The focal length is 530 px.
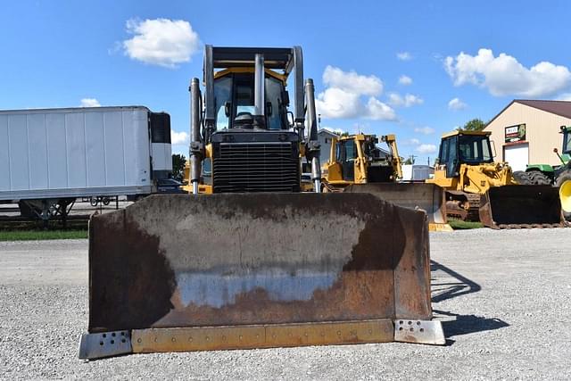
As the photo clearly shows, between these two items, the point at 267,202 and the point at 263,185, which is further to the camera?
the point at 263,185

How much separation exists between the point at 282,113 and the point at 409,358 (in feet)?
12.8

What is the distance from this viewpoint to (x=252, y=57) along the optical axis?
6.93 m

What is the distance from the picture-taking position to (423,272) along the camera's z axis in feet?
15.1

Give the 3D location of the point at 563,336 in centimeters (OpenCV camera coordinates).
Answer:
(250, 132, 482)

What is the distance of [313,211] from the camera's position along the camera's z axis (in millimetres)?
4703

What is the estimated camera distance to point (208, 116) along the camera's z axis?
659 centimetres

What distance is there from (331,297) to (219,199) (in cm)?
128

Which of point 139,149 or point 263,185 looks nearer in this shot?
point 263,185

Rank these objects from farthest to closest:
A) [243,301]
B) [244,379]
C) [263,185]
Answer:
1. [263,185]
2. [243,301]
3. [244,379]

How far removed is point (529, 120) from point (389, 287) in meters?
41.1

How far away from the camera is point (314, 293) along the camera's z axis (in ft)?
15.2

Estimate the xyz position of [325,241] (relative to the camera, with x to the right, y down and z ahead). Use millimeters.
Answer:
(349, 447, 4699)

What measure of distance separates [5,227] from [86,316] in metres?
12.5

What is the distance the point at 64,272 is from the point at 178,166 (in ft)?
110

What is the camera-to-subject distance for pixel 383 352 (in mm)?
4340

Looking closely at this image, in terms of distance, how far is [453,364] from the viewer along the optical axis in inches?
161

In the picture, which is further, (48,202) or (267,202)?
(48,202)

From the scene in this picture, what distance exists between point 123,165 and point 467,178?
10372 mm

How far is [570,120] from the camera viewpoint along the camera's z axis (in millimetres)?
36750

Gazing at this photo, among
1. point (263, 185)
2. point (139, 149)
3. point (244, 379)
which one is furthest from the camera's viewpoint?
point (139, 149)

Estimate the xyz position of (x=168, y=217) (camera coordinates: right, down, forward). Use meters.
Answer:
(-1.00, 0.23, 4.54)

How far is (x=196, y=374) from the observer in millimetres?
3936
